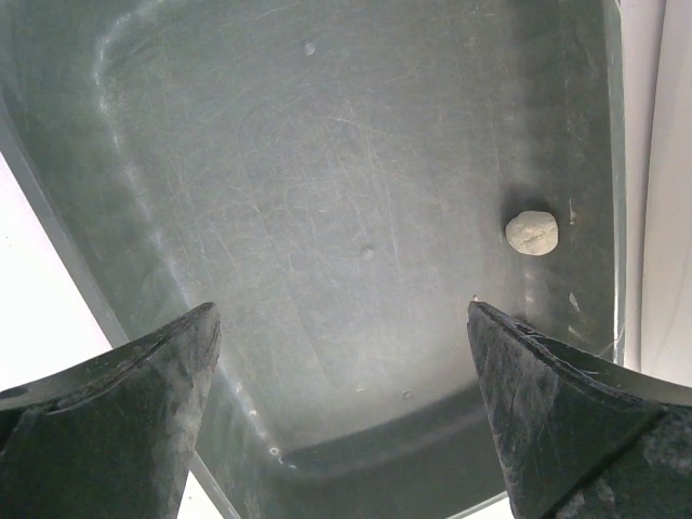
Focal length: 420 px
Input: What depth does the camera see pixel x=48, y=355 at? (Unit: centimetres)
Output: approximately 24.1 cm
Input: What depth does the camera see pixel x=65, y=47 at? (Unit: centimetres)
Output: approximately 17.2 cm
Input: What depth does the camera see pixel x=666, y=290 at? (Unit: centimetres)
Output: approximately 29.1 cm
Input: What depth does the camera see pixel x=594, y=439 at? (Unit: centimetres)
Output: approximately 7.4 cm
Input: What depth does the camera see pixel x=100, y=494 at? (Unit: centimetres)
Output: approximately 7.7 cm
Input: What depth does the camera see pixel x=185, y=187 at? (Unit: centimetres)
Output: approximately 22.4 cm
